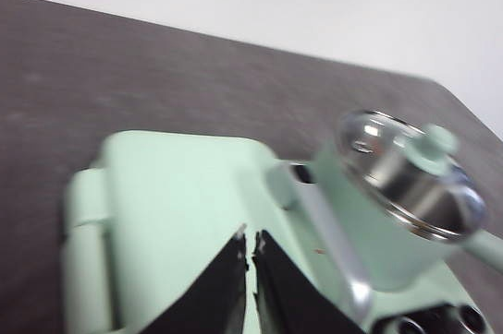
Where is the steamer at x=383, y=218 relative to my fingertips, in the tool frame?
Right 105 mm, down 103 mm, forward 191 mm
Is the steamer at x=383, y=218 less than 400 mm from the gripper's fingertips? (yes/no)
Yes
